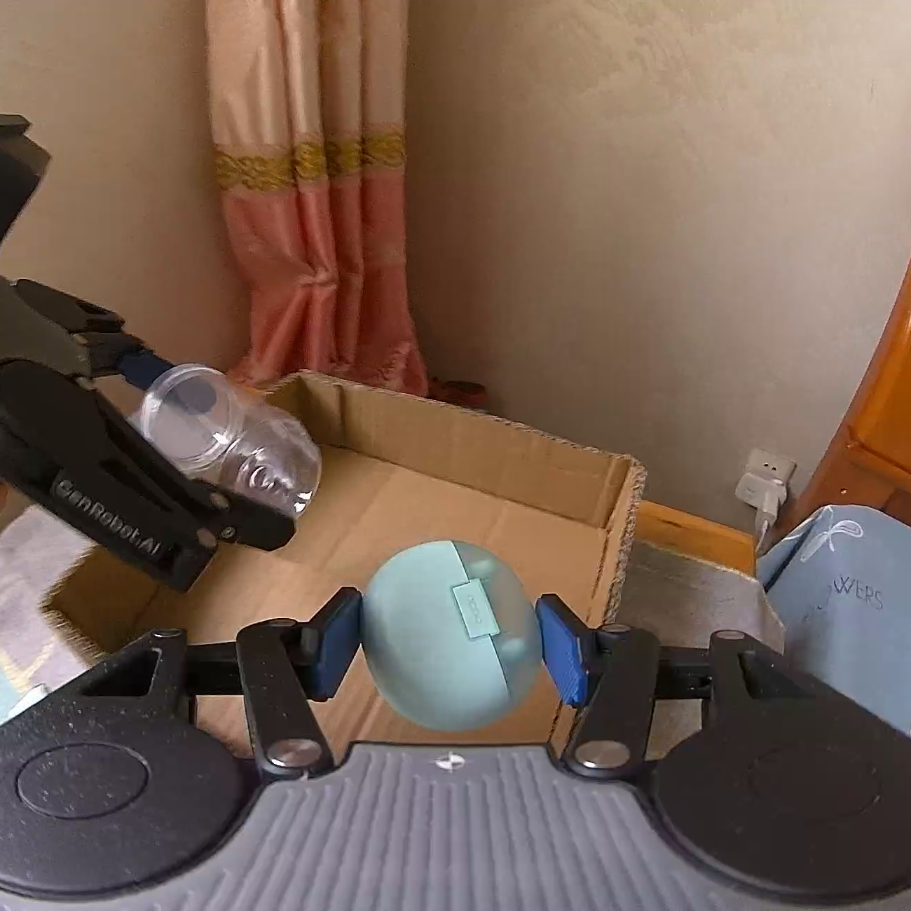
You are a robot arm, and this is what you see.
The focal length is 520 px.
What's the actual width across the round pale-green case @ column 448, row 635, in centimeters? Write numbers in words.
Four centimetres.
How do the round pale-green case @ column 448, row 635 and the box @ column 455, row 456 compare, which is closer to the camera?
The round pale-green case.
